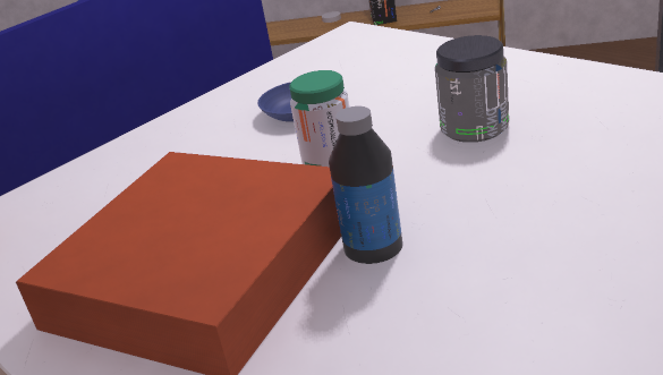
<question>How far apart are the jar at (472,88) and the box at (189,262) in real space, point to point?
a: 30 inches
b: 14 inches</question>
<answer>b</answer>
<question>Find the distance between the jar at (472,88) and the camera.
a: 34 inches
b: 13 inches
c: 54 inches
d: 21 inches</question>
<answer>a</answer>
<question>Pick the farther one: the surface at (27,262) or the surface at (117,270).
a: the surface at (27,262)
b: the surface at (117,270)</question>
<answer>a</answer>
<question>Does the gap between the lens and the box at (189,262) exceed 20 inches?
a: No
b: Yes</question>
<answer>b</answer>
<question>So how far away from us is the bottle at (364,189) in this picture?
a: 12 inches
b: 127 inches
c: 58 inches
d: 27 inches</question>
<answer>d</answer>
